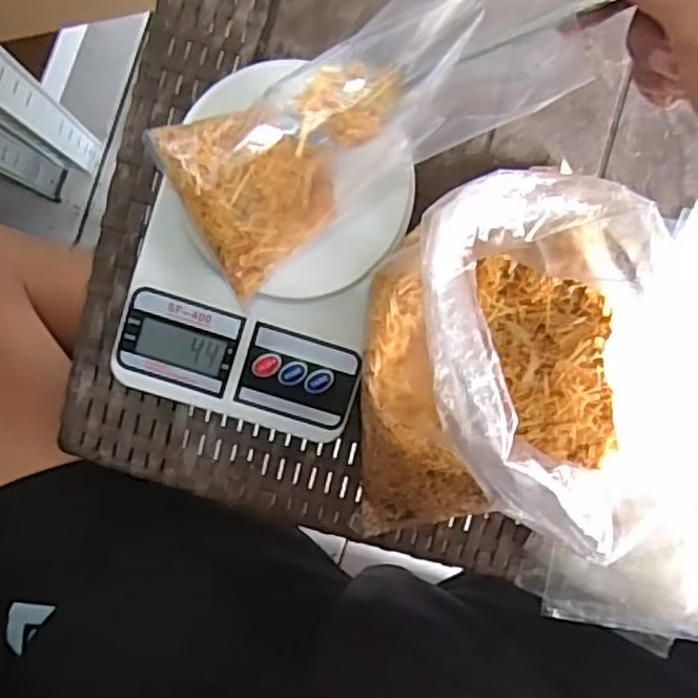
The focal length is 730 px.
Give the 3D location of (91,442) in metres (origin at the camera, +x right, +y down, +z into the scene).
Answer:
(-0.140, 0.051, 0.395)

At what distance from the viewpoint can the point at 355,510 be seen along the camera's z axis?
0.408 metres

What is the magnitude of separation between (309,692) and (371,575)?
102mm

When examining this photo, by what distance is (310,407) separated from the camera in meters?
0.389

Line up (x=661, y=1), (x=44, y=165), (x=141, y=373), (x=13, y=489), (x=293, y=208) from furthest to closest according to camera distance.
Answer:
(x=44, y=165), (x=13, y=489), (x=141, y=373), (x=293, y=208), (x=661, y=1)

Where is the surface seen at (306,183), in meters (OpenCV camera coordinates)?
(-0.020, -0.078, 0.343)

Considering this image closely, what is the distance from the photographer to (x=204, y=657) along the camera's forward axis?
41.2cm

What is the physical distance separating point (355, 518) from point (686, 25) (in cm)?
28.1

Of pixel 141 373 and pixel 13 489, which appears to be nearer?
pixel 141 373

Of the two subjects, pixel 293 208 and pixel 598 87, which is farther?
pixel 598 87

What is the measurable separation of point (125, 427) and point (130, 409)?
0.033 ft

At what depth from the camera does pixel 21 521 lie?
1.411 ft

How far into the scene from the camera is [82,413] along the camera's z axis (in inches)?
15.52

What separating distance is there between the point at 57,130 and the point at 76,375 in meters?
0.373

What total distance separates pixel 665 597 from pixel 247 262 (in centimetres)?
29.7

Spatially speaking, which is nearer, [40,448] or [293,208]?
[293,208]

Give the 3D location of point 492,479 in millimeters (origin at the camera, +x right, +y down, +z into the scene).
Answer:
(58, 53, 294)

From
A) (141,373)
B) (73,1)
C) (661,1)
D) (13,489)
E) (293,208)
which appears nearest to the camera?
(661,1)

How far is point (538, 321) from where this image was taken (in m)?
0.392

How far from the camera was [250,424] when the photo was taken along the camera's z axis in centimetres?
40.3

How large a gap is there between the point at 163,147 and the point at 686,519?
0.347 metres

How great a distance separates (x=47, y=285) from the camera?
1.793ft

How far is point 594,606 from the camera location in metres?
0.409
